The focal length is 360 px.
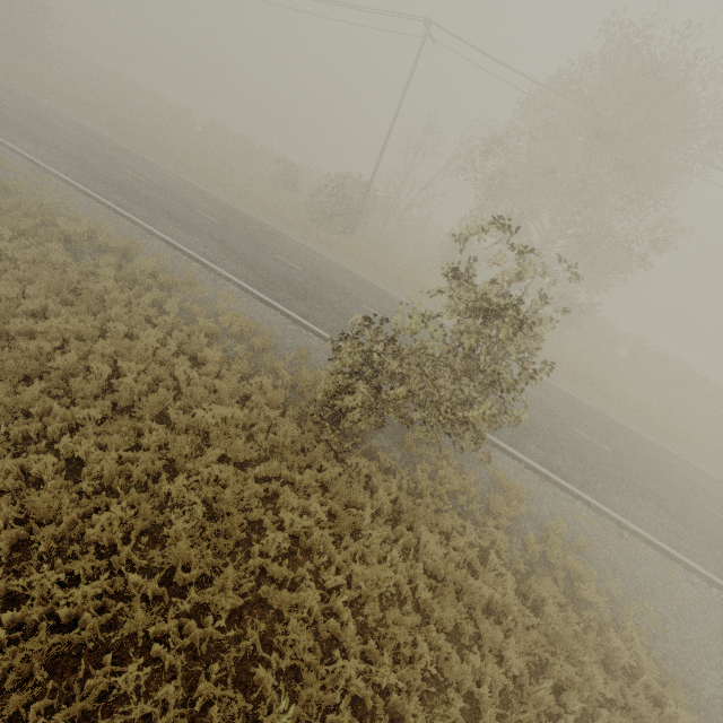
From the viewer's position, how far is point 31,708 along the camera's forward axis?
4.09 metres

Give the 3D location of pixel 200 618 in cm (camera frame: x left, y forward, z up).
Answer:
(252, 566, -403)

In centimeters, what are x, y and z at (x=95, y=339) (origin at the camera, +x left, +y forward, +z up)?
(692, 940, 57)

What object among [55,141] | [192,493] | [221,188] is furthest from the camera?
[221,188]

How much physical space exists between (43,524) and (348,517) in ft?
16.8

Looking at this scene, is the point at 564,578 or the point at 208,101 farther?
the point at 208,101

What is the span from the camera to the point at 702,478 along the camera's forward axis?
14.9 meters

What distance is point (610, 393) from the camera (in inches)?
730

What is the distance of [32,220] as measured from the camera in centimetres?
1173

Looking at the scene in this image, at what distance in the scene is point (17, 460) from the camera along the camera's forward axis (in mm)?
6246

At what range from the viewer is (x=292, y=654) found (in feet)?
18.3

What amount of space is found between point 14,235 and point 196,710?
14145 millimetres

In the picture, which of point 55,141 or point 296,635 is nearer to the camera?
point 296,635

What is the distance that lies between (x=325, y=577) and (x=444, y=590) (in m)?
2.35

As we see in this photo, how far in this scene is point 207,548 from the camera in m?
6.50

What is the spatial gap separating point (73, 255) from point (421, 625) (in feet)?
47.7

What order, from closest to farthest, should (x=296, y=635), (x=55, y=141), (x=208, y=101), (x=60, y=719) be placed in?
(x=60, y=719) → (x=296, y=635) → (x=55, y=141) → (x=208, y=101)

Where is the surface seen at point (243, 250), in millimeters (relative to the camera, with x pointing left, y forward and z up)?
(5363, 16422, 5055)

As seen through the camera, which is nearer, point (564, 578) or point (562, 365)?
point (564, 578)

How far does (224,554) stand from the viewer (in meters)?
6.52
